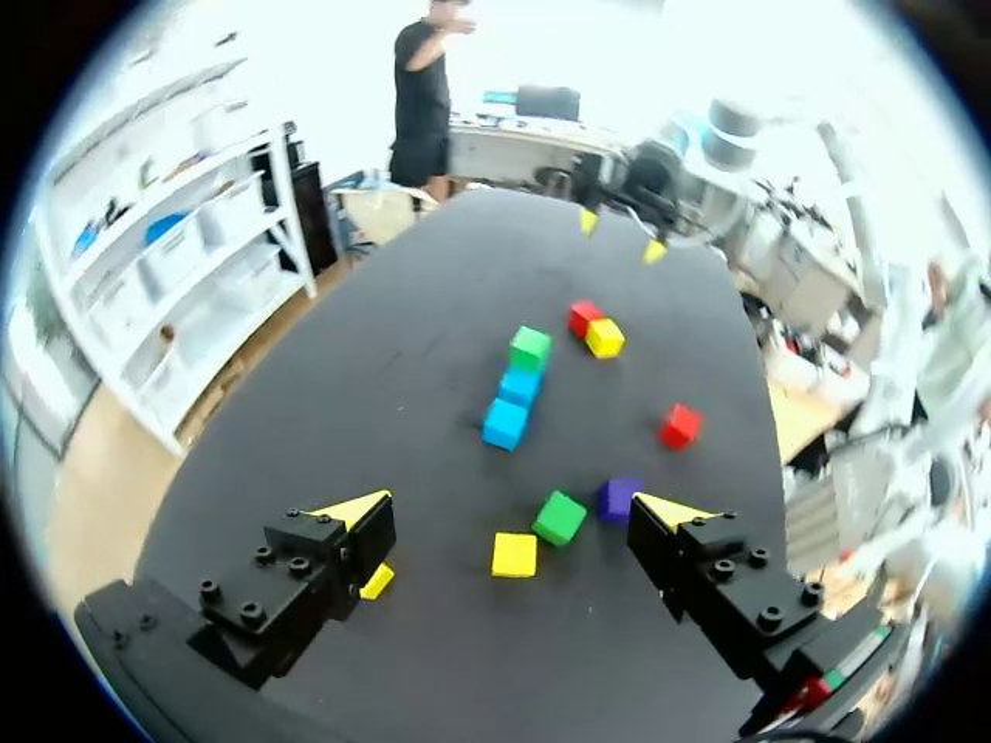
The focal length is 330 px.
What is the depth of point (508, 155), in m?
2.717
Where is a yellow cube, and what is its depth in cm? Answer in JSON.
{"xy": [514, 556], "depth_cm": 20.9}
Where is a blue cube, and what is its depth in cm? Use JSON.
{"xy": [504, 426], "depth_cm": 28.0}
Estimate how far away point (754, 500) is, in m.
0.267
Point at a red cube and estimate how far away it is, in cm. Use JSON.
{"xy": [683, 424], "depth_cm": 29.3}
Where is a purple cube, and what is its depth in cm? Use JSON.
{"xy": [617, 491], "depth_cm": 24.6}
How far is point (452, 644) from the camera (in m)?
0.182
